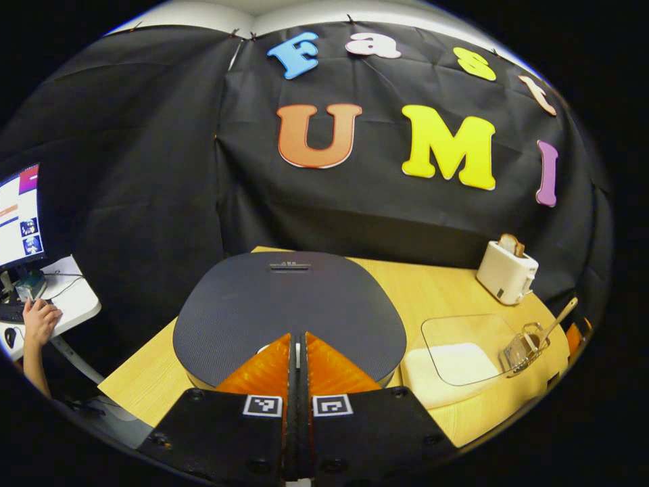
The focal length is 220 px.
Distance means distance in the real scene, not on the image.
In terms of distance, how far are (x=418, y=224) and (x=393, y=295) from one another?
0.27 metres

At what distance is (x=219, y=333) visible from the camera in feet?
0.44

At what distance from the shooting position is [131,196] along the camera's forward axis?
51.1 cm

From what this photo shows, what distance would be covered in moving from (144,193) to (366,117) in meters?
0.80

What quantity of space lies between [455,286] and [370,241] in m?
0.32

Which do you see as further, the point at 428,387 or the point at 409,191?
the point at 409,191

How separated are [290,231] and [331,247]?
0.513 ft

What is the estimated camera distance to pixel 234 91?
1.945 ft

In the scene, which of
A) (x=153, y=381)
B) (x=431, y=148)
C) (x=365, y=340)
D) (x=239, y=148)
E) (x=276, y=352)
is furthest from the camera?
(x=239, y=148)

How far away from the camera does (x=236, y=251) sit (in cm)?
80.0

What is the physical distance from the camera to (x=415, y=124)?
1.726 feet

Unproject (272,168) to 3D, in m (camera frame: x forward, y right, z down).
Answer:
(0.675, -0.171, -0.292)

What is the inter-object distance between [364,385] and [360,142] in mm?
675

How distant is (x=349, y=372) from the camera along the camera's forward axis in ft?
0.31

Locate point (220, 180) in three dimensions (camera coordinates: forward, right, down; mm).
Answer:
(713, -384, -275)

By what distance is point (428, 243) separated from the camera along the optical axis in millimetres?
647

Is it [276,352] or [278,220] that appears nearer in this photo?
[276,352]

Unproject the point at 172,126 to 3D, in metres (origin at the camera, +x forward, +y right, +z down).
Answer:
(0.528, -0.536, -0.497)

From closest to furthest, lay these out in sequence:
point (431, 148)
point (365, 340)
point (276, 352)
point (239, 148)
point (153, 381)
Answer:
point (276, 352) < point (365, 340) < point (153, 381) < point (431, 148) < point (239, 148)

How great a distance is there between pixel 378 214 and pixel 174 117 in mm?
839

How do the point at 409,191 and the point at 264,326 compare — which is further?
the point at 409,191

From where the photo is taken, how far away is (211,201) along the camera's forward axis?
72.3 cm

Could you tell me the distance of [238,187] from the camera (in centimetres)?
72.9
